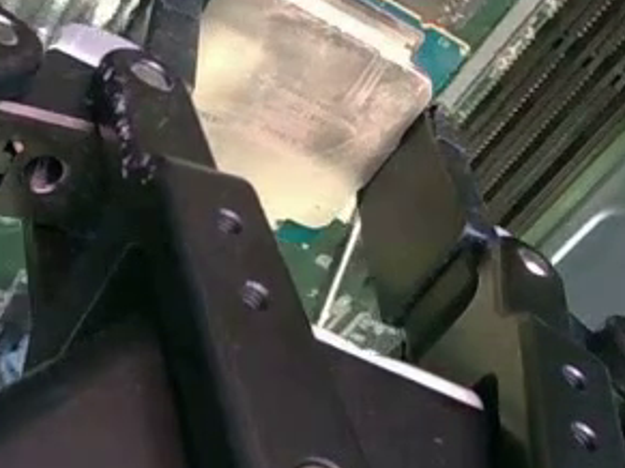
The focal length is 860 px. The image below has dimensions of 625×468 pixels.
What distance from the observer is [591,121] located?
232 millimetres

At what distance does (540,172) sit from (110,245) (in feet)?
0.563

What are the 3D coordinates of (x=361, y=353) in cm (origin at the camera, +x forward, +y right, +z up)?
(9.3, 0.5, -1.2)

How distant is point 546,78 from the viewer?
0.222m

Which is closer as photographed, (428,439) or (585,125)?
(428,439)

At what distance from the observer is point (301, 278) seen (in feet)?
0.845

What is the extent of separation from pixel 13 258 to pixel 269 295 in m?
0.183

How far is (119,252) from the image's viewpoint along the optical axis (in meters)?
0.090

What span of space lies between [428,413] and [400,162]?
0.218 ft

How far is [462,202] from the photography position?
13.1cm

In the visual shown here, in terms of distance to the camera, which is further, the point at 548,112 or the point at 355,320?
the point at 355,320

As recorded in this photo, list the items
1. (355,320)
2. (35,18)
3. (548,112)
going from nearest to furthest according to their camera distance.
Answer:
1. (35,18)
2. (548,112)
3. (355,320)

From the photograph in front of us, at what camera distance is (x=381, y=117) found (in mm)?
148

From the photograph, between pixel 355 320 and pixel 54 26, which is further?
pixel 355 320

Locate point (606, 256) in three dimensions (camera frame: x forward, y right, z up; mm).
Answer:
(238, 79, -5)

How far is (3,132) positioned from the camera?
3.82 inches

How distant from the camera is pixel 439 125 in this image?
0.484ft

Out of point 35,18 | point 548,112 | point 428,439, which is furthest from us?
point 548,112

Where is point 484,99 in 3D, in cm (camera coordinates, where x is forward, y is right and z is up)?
(22.5, 4.5, 3.5)

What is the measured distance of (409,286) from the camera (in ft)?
0.434

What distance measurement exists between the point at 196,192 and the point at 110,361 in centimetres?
2.1

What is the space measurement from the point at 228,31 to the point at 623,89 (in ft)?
0.430
